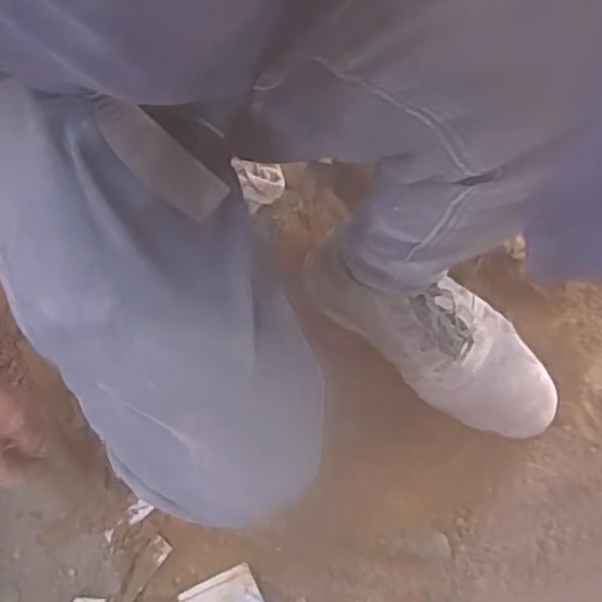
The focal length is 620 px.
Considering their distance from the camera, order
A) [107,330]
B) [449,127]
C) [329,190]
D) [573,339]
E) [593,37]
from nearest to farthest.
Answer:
[593,37] → [449,127] → [107,330] → [573,339] → [329,190]

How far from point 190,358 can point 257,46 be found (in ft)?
0.587

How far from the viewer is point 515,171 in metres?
0.268

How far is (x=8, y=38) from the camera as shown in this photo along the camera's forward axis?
0.371 meters

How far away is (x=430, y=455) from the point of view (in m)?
0.652

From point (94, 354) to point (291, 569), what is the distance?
1.169ft

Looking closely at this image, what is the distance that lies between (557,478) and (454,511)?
0.325 feet

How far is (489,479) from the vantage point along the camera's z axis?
2.045 feet

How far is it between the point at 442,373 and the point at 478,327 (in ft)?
0.199

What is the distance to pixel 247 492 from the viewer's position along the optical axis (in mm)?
364

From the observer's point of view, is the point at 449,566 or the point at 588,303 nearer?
the point at 449,566

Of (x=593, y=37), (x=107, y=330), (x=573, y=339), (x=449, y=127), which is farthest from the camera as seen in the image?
(x=573, y=339)

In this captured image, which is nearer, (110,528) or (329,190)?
(110,528)

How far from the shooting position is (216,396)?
36.7 centimetres

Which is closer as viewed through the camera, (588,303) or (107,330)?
(107,330)

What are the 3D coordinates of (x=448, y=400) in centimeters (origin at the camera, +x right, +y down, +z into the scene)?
(14.0, 9.9, 62.1)

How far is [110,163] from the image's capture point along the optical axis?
1.218 ft

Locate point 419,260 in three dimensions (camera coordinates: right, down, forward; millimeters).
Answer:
(82, -28, 462)

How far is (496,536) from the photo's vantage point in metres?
0.597

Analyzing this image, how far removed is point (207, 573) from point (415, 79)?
1.700 ft

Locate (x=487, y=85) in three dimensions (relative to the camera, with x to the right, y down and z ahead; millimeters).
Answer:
(67, -79, 248)

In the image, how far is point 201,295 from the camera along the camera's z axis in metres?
0.382
